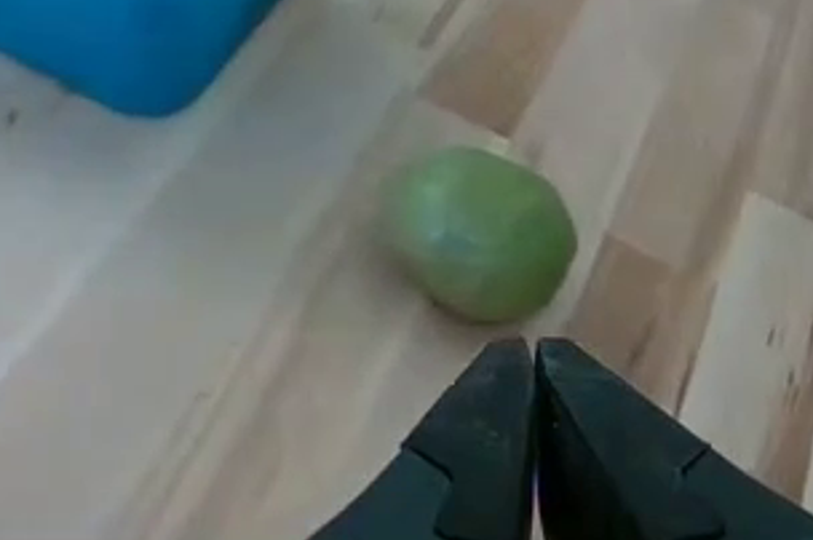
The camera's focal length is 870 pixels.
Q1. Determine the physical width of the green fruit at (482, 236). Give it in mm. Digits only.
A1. 58

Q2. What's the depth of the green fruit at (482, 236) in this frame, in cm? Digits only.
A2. 24.3

